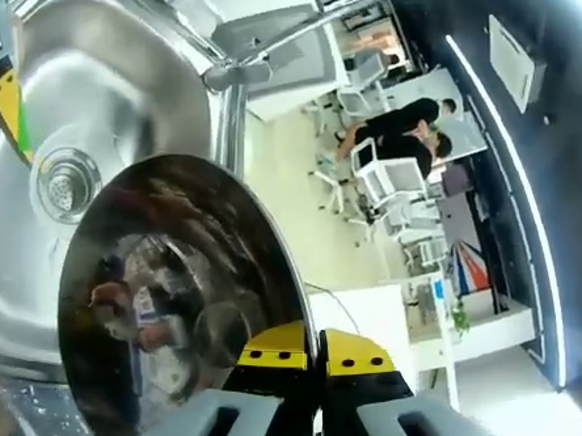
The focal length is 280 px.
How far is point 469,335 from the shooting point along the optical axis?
3841mm

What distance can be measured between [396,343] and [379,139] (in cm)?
194.5

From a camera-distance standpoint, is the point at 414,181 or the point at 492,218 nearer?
the point at 414,181

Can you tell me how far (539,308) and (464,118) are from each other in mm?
3490

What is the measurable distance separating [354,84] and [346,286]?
2069 millimetres

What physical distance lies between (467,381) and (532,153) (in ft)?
12.854

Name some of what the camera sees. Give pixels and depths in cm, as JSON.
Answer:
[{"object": "sink", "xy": [142, 77], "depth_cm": 37.5}]

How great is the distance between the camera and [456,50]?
10.333 ft

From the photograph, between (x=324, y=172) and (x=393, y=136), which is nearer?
(x=393, y=136)

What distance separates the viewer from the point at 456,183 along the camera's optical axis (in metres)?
3.065

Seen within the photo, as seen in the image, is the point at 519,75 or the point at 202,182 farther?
the point at 519,75

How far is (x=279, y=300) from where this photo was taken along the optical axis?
133 millimetres

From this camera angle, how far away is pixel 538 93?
6.092 ft

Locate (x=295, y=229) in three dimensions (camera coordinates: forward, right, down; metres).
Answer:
(2.160, 0.035, 0.092)

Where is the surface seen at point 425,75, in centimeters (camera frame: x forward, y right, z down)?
(395.6, 229.7, -246.9)

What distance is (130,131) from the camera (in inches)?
15.58

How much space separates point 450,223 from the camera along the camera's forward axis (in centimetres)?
455.1

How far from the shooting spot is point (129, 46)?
0.321m
